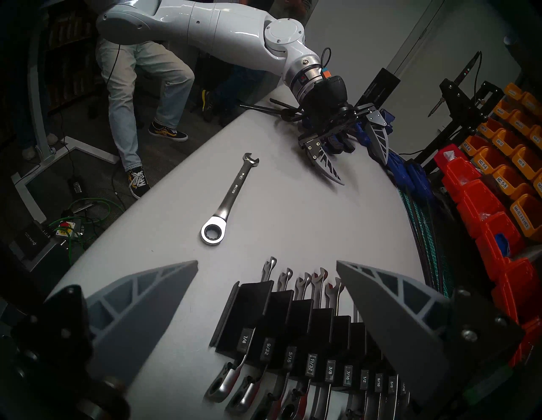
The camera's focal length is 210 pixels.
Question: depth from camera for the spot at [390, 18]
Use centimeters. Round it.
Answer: Roughly 138 cm from the viewpoint.

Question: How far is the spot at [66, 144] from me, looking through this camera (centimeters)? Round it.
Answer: The camera is 110 cm from the spot at [66, 144].

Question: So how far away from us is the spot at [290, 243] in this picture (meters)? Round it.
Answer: Roughly 0.24 m from the viewpoint.

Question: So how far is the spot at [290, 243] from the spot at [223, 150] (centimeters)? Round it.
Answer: Estimated: 16 cm.

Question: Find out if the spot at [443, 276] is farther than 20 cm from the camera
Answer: yes

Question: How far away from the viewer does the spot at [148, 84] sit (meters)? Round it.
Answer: 1.77 m or so.

